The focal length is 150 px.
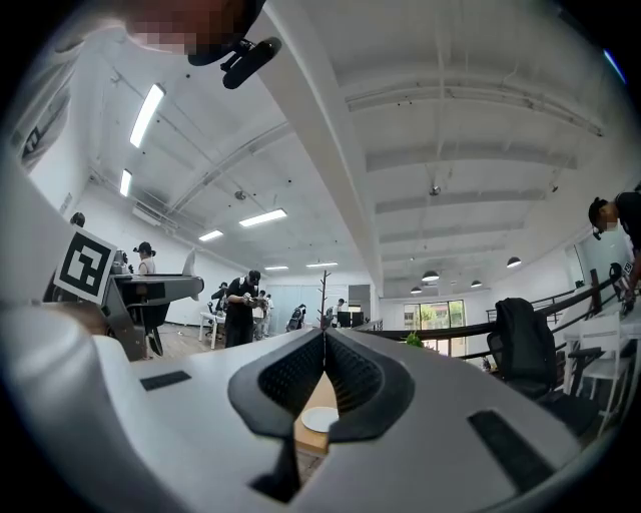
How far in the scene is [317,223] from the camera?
4.67 metres

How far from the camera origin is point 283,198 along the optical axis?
367.7cm

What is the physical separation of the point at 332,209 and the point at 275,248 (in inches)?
142.89

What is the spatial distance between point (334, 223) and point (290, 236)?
1796 mm

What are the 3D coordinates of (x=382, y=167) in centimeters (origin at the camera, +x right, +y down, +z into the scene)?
(109.7, -159.2, 244.4)

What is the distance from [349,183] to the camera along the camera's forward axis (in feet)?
4.03

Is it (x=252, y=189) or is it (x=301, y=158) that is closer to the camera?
(x=301, y=158)

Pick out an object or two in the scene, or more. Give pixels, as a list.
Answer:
- plate [321,420]

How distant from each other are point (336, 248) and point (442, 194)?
13.698ft

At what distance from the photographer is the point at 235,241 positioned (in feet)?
20.26

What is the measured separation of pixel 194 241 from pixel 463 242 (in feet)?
34.66

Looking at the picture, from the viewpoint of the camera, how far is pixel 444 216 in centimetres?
364.2

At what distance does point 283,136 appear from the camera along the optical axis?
1.97m

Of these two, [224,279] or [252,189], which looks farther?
[224,279]

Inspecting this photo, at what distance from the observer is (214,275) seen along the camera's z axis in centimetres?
567.1

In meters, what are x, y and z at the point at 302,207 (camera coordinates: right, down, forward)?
(-0.517, -1.269, 3.974)

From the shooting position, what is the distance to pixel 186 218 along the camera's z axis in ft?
14.79

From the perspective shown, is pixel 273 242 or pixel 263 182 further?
pixel 273 242
